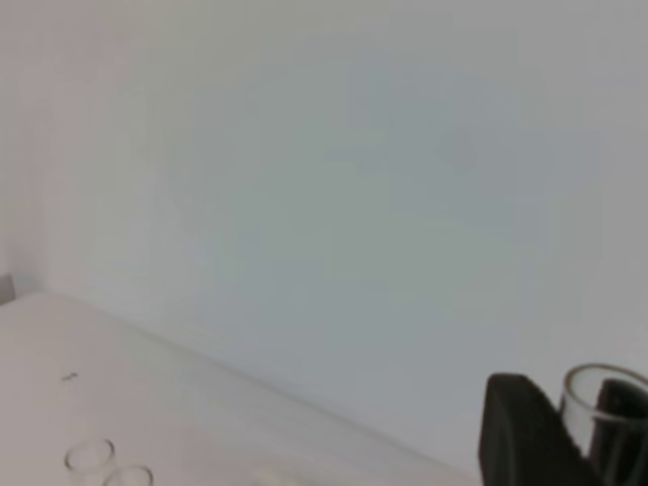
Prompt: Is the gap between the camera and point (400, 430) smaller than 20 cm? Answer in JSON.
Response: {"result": false}

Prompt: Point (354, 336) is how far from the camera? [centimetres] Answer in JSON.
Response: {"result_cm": 41.6}

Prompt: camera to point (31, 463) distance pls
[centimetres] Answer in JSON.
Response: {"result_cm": 39.7}

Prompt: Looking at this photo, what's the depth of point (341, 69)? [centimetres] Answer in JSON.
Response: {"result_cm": 34.7}

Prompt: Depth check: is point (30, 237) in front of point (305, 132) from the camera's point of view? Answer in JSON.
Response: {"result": false}

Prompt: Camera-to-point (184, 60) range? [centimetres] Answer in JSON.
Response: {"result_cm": 40.3}

